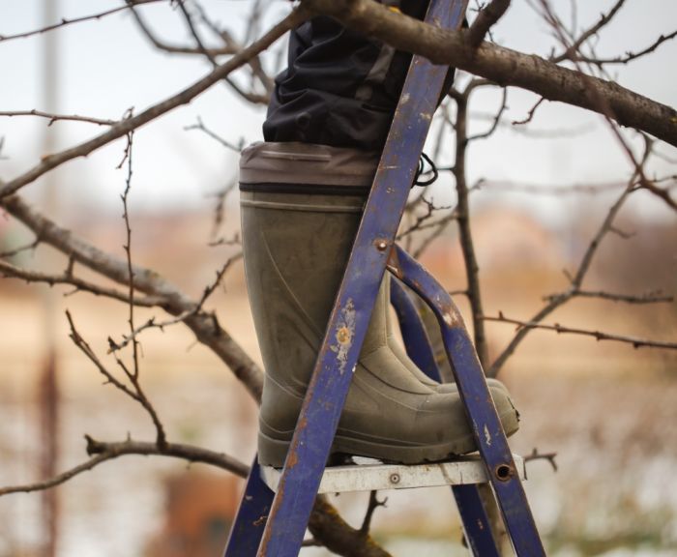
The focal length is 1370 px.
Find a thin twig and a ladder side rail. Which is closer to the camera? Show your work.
Thin twig: at (582, 332), depth ~ 168.1 cm
Ladder side rail: at (429, 366), depth ~ 185.1 cm
Depths: 168.1 < 185.1
Closer: thin twig
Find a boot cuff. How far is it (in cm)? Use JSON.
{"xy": [307, 164], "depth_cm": 153.4}
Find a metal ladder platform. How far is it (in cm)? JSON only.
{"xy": [397, 474], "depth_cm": 155.2}
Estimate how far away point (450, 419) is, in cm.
156.1
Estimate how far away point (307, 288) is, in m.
1.566
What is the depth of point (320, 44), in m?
1.558
